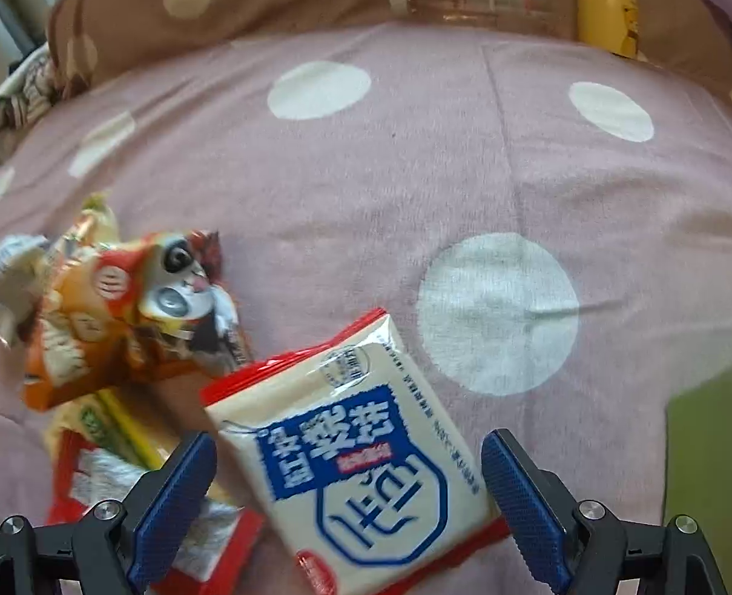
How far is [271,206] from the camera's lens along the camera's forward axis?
177 millimetres

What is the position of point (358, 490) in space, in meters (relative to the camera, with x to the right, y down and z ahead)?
(-0.002, 0.057, 0.100)

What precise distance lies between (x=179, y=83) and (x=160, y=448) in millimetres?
303

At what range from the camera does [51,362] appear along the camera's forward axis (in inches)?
3.54

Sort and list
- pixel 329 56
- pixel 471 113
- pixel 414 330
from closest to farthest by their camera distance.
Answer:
pixel 414 330 < pixel 471 113 < pixel 329 56

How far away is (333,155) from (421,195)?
5.5cm

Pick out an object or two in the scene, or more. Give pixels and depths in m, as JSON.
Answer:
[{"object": "red-and-white wrapper", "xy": [207, 546], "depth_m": 0.085}, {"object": "orange bag", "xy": [123, 315], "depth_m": 0.105}, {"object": "pink dotted bed", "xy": [414, 171], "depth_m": 0.177}]

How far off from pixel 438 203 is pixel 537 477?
0.124 metres

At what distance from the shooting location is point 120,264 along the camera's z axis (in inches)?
4.12

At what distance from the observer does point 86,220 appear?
0.160 metres

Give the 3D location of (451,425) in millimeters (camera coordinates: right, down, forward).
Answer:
(27, 40, 110)

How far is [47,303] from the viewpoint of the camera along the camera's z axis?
9.4 centimetres

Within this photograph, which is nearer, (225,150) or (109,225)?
(109,225)

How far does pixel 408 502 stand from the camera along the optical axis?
0.098 m

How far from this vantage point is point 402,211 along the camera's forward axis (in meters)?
0.166

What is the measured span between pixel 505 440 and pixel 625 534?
48mm

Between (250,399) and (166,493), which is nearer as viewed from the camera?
(166,493)

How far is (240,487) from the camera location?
11.8 cm
